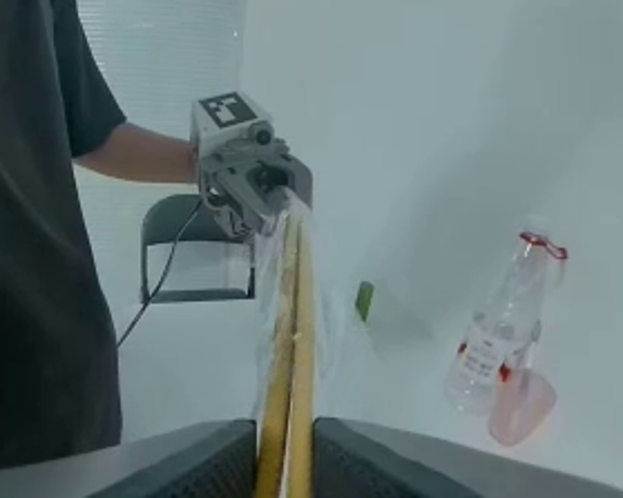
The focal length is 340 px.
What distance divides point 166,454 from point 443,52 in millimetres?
693

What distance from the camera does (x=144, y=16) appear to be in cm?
101.3

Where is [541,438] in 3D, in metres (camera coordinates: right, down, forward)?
(0.350, 0.283, 0.418)

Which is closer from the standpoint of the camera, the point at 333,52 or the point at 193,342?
the point at 193,342

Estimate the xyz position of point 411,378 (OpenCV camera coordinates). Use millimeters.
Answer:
(177, 225, 558)

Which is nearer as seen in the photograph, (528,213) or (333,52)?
(528,213)

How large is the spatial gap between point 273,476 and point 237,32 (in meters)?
1.399

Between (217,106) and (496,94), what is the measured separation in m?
0.430

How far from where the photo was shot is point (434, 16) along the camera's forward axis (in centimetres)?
55.2

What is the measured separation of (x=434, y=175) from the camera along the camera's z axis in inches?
24.30

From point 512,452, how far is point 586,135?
0.456 meters

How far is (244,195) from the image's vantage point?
325mm

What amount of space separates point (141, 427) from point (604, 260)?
0.647 meters

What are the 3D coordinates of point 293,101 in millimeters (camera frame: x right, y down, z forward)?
(-54, -473, 1030)

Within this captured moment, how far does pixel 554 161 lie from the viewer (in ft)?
1.341

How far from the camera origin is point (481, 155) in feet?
1.716

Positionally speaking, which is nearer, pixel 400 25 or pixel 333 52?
pixel 400 25

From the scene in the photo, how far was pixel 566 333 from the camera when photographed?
0.401 meters

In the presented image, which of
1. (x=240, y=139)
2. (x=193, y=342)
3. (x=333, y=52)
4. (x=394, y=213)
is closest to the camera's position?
(x=240, y=139)

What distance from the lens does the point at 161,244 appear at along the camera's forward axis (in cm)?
130.3

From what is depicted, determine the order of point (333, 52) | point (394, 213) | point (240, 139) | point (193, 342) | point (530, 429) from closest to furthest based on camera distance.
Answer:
point (240, 139), point (530, 429), point (193, 342), point (394, 213), point (333, 52)

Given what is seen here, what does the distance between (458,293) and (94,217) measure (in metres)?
1.347

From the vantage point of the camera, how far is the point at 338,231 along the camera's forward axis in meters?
0.891
